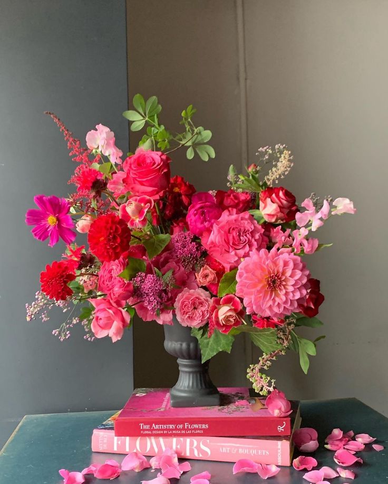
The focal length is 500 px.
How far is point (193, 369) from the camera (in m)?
1.01
